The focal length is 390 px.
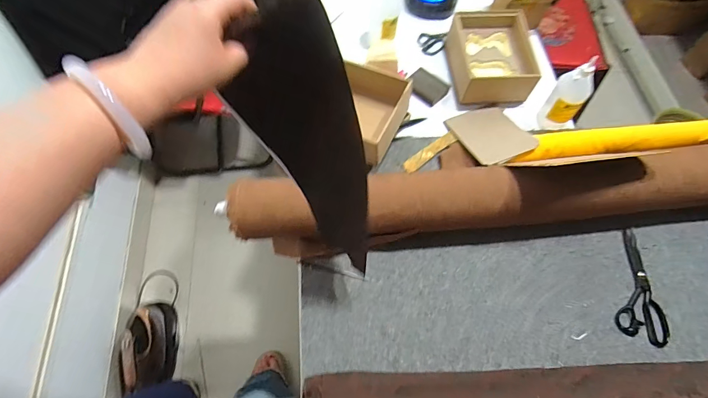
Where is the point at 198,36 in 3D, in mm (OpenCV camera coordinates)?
(-135, -141, 348)

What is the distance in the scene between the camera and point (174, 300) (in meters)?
1.489

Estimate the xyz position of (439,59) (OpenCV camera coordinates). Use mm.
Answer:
(229, -372, 1048)

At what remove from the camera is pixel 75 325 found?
1.177 m

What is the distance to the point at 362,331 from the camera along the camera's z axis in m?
0.752

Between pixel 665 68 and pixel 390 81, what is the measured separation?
194.1cm

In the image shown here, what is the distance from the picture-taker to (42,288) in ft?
3.467

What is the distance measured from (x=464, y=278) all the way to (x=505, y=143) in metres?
0.336

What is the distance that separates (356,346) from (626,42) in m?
2.075

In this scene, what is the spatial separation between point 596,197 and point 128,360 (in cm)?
142.5

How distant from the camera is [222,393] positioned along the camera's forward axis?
4.492 feet

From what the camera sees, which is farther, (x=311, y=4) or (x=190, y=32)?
(x=311, y=4)

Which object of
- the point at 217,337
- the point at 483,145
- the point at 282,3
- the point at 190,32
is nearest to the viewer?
the point at 190,32

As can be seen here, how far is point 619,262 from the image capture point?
0.805 m

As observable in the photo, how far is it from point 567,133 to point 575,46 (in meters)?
0.693

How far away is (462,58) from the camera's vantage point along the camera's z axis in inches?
36.78

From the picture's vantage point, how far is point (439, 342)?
74.4 centimetres

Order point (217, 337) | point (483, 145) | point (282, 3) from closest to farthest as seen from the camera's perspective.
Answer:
point (282, 3) → point (483, 145) → point (217, 337)

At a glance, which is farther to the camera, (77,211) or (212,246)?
(212,246)

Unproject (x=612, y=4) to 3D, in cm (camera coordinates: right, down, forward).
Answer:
(127.8, -95.4, 192.0)

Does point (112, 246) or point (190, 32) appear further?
point (112, 246)

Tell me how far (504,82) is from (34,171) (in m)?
0.914

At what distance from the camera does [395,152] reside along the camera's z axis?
0.929 meters
